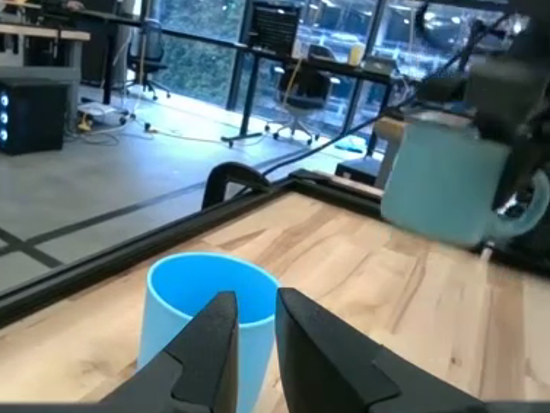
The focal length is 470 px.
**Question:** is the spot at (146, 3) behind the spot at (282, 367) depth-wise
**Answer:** yes

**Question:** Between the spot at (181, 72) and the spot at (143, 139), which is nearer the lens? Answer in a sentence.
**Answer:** The spot at (143, 139) sits closer.

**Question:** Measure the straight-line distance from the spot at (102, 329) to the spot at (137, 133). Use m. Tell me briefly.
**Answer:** 4.17 m

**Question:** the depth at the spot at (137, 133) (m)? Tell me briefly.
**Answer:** About 4.30 m from the camera.

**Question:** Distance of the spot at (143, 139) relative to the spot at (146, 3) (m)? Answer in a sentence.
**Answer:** It comes to 1.24 m.

